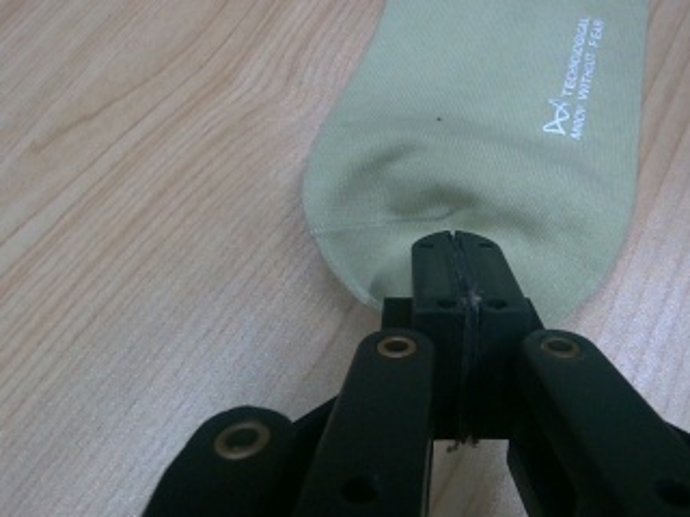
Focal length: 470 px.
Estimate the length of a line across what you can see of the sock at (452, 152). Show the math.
Actual size ~ 8.3 cm
Edges: (318, 144), (636, 164)
Size in the image = sqrt((636 - 318)**2 + (164 - 144)**2) = 319 px
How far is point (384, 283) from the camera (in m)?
0.097
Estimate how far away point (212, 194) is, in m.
0.123
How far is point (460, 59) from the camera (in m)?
0.121
